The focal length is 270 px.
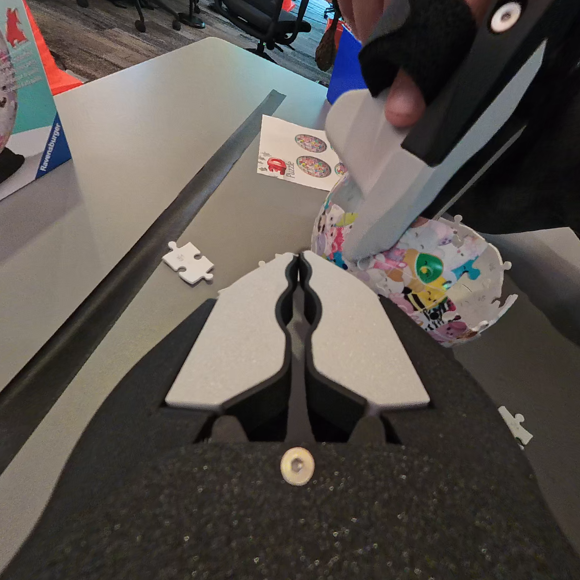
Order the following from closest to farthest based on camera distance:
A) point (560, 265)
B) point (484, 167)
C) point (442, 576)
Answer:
point (442, 576)
point (484, 167)
point (560, 265)

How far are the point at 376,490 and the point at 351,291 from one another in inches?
2.42

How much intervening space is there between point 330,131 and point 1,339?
193 mm

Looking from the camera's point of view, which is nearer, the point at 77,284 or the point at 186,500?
the point at 186,500

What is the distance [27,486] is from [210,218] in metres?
0.188

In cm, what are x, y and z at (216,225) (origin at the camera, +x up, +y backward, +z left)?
(5.6, -23.5, 6.3)

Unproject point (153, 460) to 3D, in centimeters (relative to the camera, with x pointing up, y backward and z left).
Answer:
(-3.3, -5.6, 2.6)

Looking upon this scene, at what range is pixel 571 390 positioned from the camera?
0.247 metres

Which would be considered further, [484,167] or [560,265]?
[560,265]

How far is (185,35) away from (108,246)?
2.946m

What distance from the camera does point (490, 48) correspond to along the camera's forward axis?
67 millimetres

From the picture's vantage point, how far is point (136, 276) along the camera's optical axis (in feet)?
0.621

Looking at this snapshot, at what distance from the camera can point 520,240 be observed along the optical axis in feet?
1.302

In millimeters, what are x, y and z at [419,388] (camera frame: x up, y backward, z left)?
(-24, -66, -31)

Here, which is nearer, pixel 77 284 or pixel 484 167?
pixel 484 167

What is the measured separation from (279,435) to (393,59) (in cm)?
17.8

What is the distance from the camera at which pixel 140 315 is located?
0.576 ft

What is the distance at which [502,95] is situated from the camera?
0.251ft

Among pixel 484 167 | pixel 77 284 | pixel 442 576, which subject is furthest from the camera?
pixel 77 284

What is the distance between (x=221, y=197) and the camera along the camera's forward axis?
0.257 m

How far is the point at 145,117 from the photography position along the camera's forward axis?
29.2 centimetres

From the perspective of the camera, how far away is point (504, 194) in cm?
21.5
